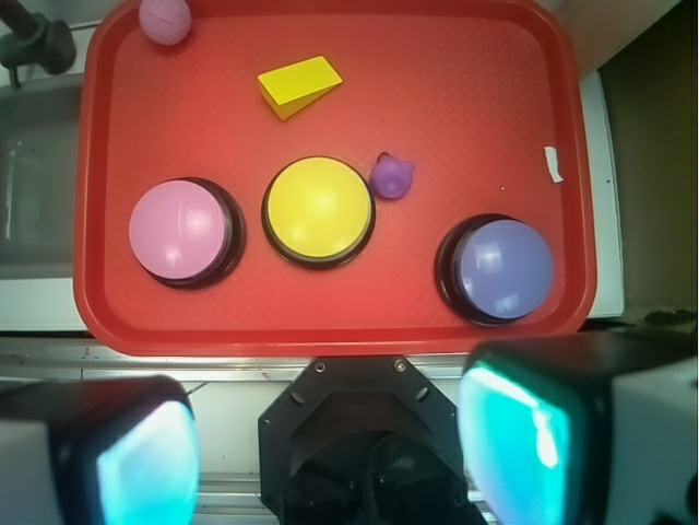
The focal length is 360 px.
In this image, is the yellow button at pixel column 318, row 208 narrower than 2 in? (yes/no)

no

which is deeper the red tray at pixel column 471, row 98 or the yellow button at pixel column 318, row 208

In terms of distance to the camera, between the red tray at pixel column 471, row 98 and the yellow button at pixel column 318, row 208 the larger belongs to the red tray.

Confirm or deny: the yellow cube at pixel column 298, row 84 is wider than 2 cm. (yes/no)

yes

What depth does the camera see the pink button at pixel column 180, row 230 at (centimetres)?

In this image, the depth of the pink button at pixel column 180, row 230 is roughly 24.7 cm.

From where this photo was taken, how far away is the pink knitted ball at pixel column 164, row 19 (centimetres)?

The pink knitted ball at pixel column 164, row 19 is at a depth of 26.0 cm.

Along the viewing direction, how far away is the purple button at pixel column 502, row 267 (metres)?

The purple button at pixel column 502, row 267 is at a depth of 0.250 m.

